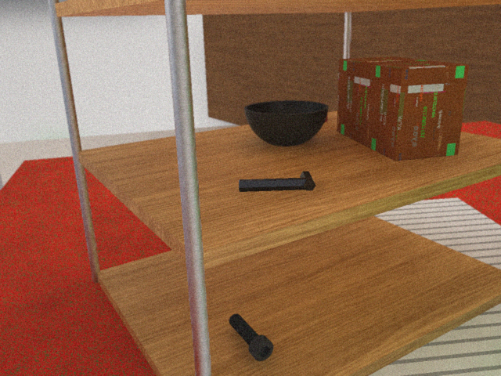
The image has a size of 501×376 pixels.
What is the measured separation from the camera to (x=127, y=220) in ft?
2.260

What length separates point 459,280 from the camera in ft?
1.587

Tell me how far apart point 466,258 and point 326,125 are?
22.0 cm

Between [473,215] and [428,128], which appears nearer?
[428,128]

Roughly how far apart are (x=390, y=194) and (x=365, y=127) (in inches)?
5.58

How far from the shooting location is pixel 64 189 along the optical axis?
2.721 ft

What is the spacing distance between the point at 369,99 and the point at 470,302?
216 mm

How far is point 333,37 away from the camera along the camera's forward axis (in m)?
3.621

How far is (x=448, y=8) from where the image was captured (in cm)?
281.4

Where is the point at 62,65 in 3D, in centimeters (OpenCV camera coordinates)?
(-17.9, -11.7, 44.3)

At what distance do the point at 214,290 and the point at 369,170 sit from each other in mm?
204

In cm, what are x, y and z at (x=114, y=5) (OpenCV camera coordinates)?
(-8.3, -11.1, 28.4)

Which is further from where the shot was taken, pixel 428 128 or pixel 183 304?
pixel 183 304

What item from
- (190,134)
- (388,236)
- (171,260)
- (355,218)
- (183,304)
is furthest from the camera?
(388,236)

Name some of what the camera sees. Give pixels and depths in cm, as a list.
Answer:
- bowl (286, 124): 43.9 cm
- hex key (279, 183): 34.1 cm

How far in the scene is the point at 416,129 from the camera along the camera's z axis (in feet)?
1.320

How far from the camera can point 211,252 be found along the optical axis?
258mm

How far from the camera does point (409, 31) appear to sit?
306.1 cm
